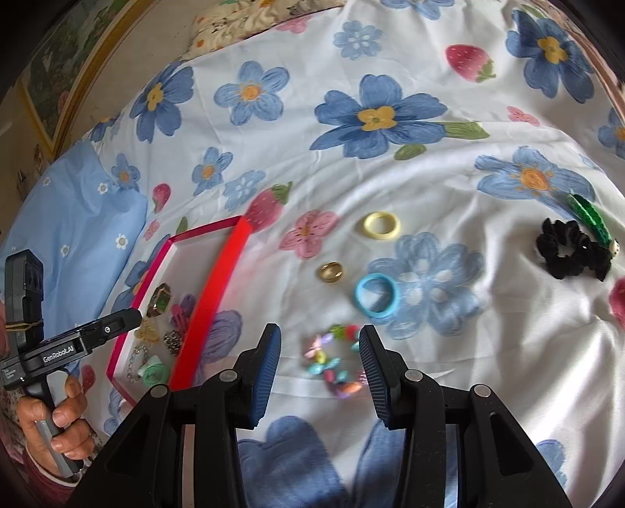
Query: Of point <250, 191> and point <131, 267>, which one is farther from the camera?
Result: point <131, 267>
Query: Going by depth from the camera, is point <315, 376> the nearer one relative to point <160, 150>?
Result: Yes.
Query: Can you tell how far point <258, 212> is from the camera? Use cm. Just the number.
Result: 40.4
